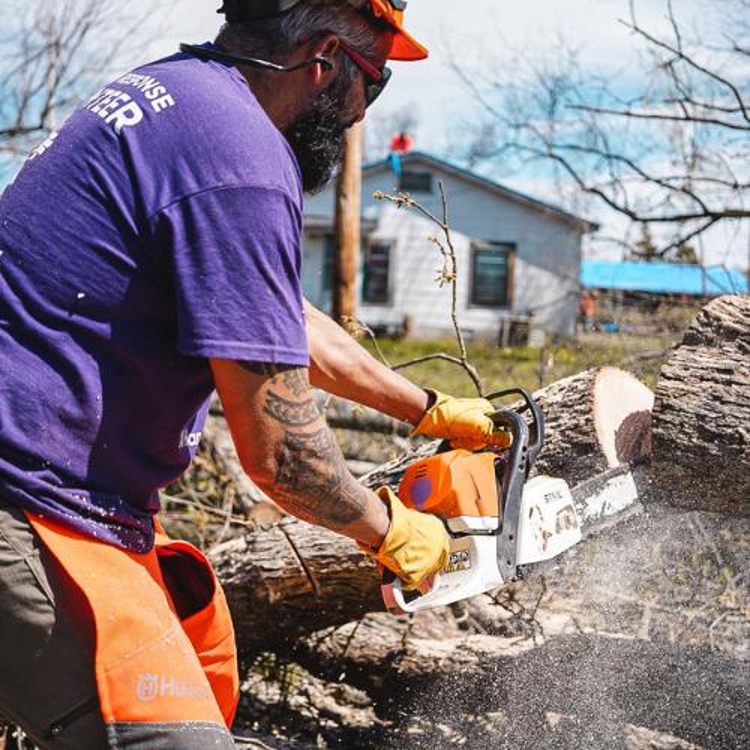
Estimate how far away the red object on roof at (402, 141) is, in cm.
1260.2
